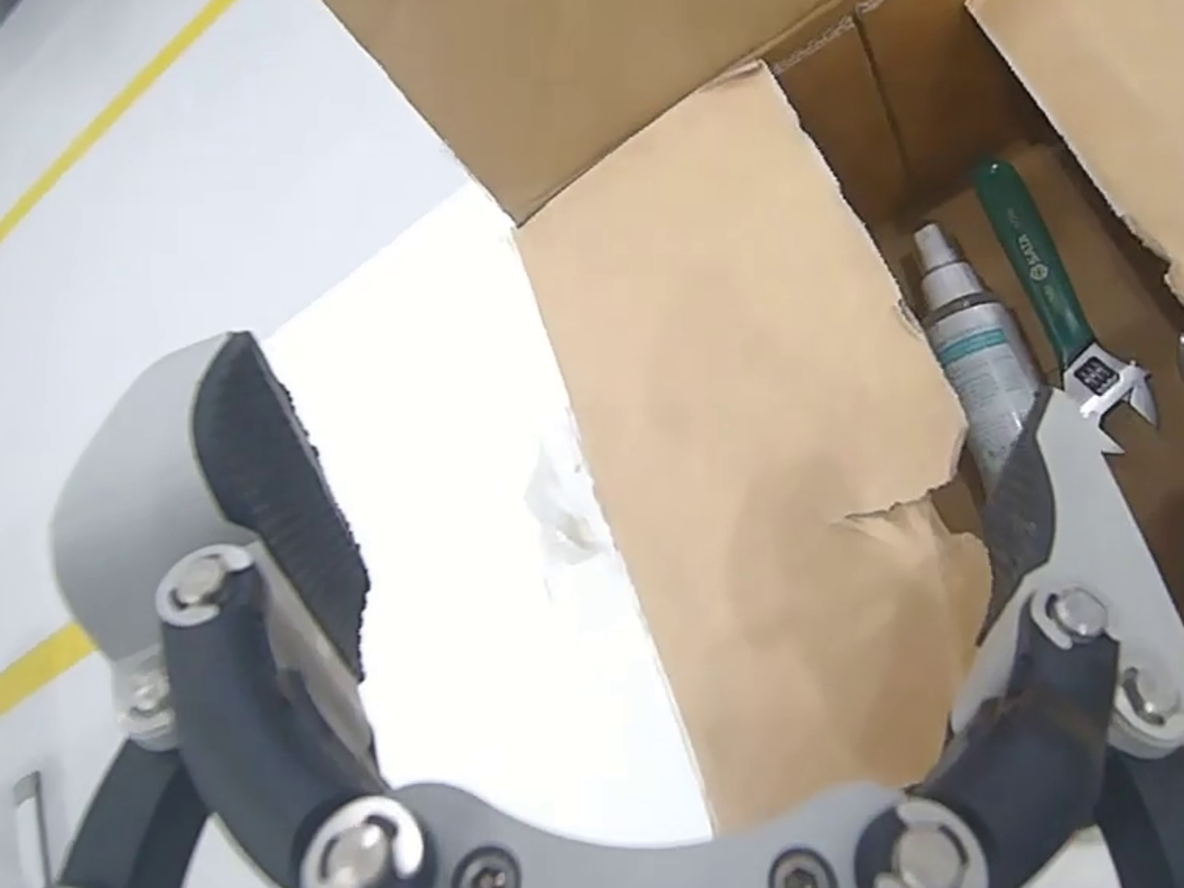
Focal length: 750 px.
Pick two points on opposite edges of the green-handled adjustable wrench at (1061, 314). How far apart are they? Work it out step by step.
Physical size ≈ 12.2 cm
Edges: (972, 175), (1119, 403)
Size in the image = √((1119 - 972)² + (403 - 175)²) = 271 px
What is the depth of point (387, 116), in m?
1.565
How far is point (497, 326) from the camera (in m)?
0.503
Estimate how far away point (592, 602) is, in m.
0.423
